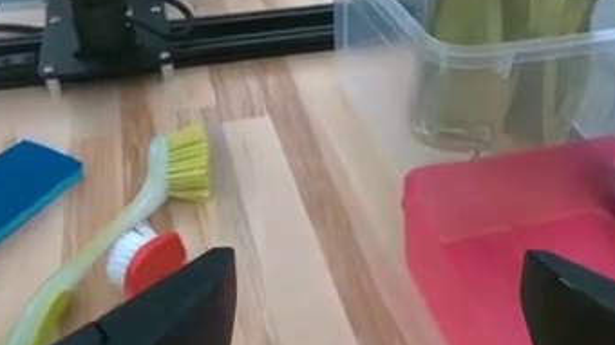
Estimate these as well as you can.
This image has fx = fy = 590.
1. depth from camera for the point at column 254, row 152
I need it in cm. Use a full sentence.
The z-distance from the camera to the point at column 254, row 152 is 50.5 centimetres.
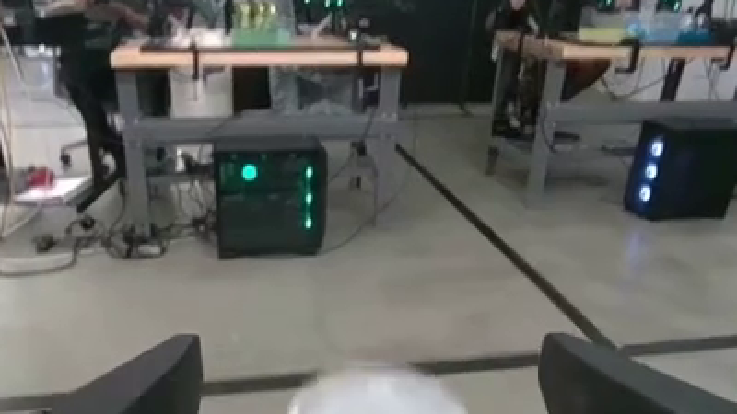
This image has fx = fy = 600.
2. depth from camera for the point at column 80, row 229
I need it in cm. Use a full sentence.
The z-distance from the camera to the point at column 80, row 229 is 285.6 centimetres.
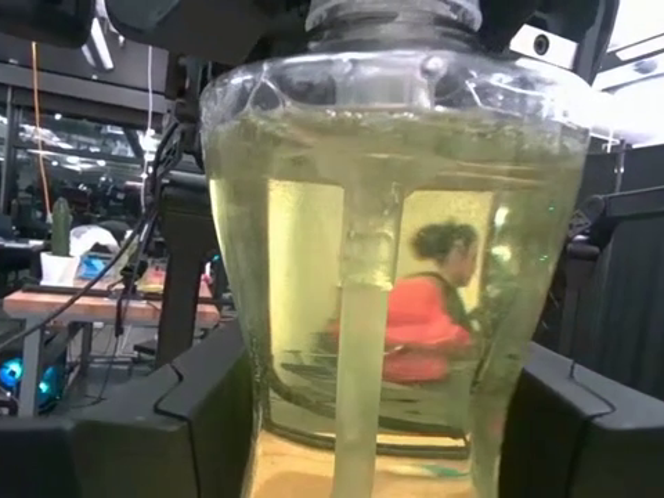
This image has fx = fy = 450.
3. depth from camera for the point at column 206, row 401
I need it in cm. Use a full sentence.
The z-distance from the camera to the point at column 206, row 401 is 6.4 centimetres.
